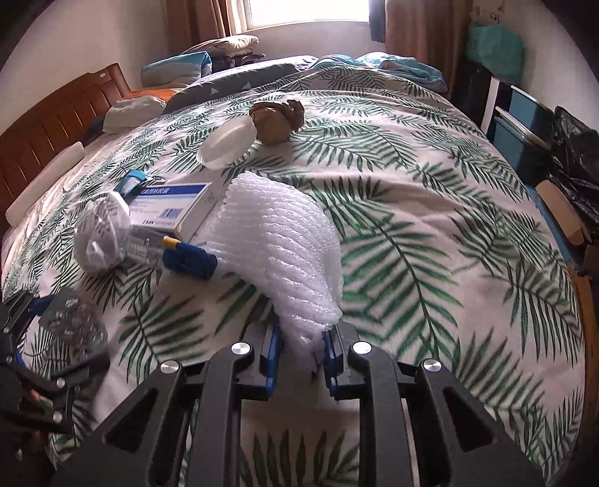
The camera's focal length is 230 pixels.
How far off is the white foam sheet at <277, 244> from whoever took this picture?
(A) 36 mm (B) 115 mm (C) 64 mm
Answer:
B
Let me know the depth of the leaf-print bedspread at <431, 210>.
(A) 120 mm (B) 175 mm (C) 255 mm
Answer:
B
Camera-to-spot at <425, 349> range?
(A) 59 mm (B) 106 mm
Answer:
B
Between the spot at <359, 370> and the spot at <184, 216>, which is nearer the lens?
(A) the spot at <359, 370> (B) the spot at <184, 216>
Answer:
A
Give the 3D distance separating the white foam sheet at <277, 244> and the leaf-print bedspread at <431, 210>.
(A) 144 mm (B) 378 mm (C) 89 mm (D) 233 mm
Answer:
A
